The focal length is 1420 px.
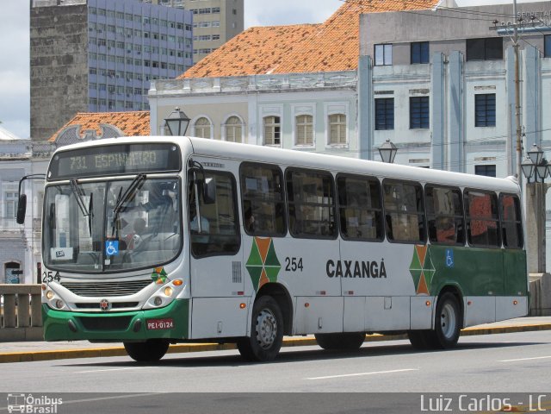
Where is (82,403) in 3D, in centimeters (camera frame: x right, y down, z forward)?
(-187, 189, 1373)

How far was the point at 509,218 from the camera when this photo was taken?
27.9m

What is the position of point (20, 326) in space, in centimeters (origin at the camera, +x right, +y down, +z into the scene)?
(-476, 223, 2655)

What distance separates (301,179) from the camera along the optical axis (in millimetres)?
21984

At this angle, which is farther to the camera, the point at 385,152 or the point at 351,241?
the point at 385,152

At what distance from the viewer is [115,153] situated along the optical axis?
2031 cm

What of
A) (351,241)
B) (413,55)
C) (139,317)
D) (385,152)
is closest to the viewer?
(139,317)

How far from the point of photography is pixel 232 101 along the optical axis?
235 ft

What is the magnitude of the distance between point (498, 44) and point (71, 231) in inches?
1914

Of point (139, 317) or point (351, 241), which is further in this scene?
point (351, 241)

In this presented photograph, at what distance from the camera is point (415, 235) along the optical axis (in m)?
24.9

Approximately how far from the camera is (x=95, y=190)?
20188 mm

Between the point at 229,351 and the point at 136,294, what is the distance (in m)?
6.57

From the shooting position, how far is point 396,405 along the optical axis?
13.5 m

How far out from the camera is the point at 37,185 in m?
77.9

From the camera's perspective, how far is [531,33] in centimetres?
6575

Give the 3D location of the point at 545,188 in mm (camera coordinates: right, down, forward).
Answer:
(8256, -566, 43500)

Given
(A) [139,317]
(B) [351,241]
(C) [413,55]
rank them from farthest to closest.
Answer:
(C) [413,55] > (B) [351,241] > (A) [139,317]

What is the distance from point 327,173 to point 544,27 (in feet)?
147

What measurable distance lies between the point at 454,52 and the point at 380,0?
9667 mm

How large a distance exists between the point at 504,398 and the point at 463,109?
5341 centimetres

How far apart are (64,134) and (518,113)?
34.6 m

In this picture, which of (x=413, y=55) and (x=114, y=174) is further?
(x=413, y=55)
